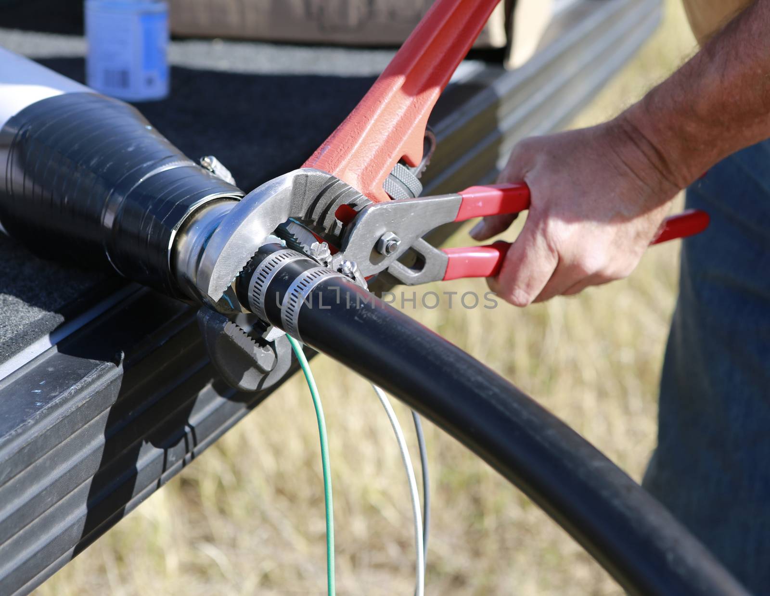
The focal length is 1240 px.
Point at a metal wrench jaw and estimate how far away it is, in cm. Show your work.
Pixel: (252, 228)
Opposite edges: (177, 279), (342, 182)
Size in the image = √((342 − 177)² + (279 − 182)²) = 191 px
Physical size ≈ 10.5 cm
Distance from the camera = focal length × physical size ÷ size in the image = 1240 × 10.5 ÷ 191 = 68.2 cm
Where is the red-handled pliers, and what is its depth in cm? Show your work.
Pixel: (453, 263)
Opposite edges: (342, 245), (705, 214)
Size in the image = √((705 − 342)² + (245 − 214)²) = 364 px
Physical size ≈ 22.8 cm
Distance from the camera = focal length × physical size ÷ size in the image = 1240 × 22.8 ÷ 364 = 77.7 cm
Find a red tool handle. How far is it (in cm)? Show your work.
Pixel: (499, 248)
Opposite edges: (448, 265), (707, 221)
Size in the image = √((707 − 448)² + (265 − 221)²) = 263 px
Physical size ≈ 17.4 cm
Distance from the camera = focal length × physical size ÷ size in the image = 1240 × 17.4 ÷ 263 = 82.0 cm
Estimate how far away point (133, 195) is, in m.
0.726
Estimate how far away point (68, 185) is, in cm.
74.4
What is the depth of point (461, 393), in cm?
59.2
